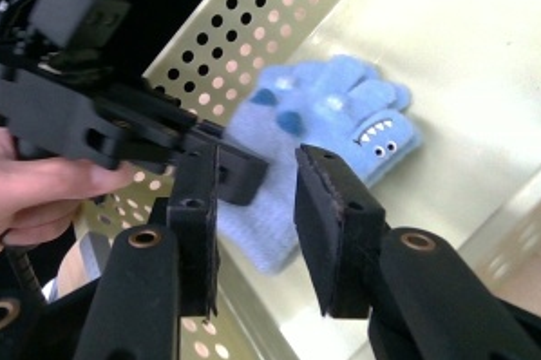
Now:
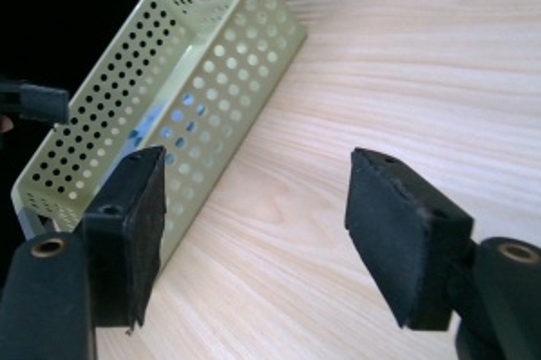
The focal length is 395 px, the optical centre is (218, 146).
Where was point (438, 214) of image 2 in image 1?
on the gripper
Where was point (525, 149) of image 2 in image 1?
out of view
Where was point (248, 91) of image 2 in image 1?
out of view
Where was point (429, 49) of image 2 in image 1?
out of view
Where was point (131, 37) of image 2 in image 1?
out of view
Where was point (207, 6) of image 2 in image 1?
out of view
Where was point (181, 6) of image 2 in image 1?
out of view
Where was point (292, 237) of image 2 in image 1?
out of view
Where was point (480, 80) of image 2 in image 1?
out of view
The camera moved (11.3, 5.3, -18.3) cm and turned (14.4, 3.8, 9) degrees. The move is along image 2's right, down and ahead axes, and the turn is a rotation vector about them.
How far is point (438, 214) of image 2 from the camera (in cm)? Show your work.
In image 1: it moves with the camera, so can't triangulate
Estimated depth ~ 6.9 cm
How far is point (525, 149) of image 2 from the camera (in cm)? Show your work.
In image 1: out of view, so can't triangulate
Estimated depth ~ 19.1 cm
